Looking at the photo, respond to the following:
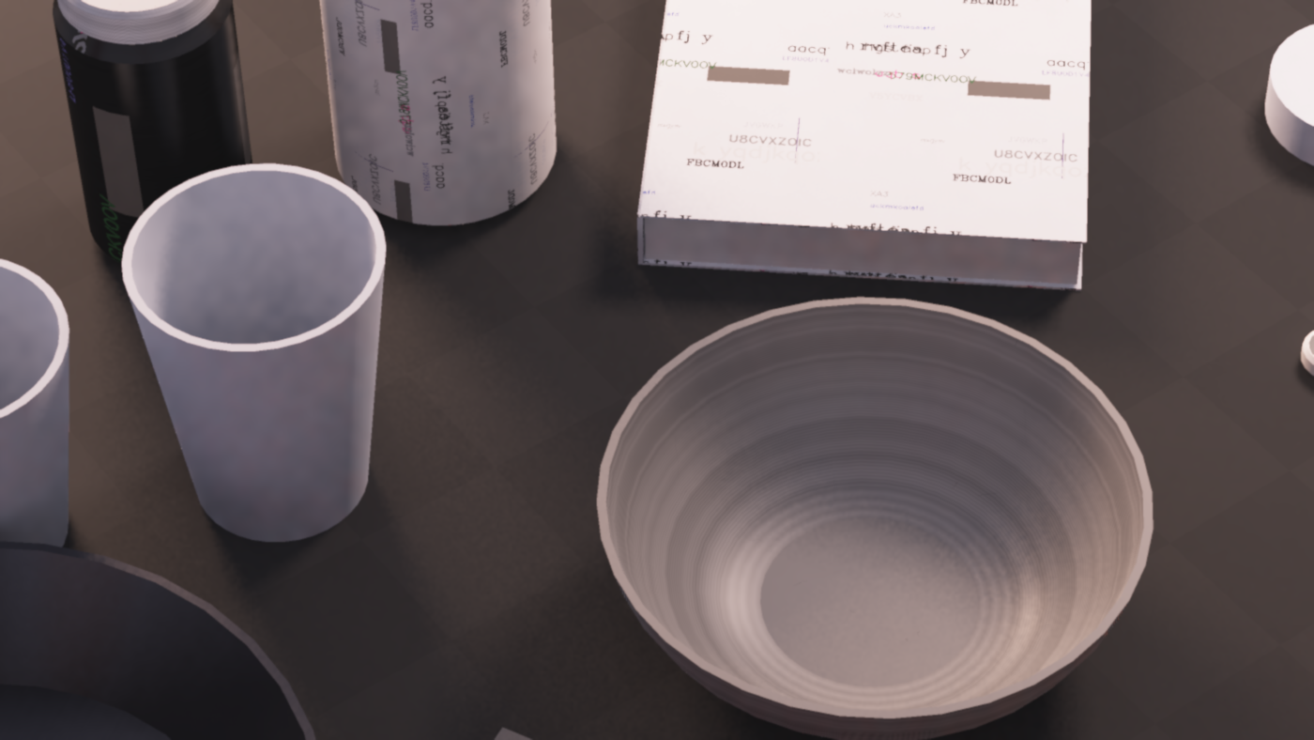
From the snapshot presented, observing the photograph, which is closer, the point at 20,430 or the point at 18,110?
the point at 20,430

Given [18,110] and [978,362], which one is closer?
[978,362]

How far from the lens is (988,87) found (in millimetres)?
1374

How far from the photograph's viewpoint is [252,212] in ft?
4.062

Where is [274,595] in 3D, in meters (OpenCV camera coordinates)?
(-0.129, 0.076, 1.243)

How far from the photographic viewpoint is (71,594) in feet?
3.939

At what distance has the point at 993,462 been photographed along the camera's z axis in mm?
1257

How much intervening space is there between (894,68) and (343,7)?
21.8 cm

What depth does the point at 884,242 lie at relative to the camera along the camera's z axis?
1.331 meters

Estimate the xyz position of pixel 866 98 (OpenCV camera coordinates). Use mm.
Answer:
(78, -101, 1371)

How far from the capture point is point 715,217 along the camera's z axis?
1329mm

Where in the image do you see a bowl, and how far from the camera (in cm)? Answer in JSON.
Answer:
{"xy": [874, 516], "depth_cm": 125.9}

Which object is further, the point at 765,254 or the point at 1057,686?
the point at 765,254

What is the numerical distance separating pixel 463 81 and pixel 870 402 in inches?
7.28

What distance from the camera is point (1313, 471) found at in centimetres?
127.7

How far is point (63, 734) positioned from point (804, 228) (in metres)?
0.326

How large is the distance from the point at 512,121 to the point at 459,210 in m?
0.042

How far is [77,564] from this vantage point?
1.197m
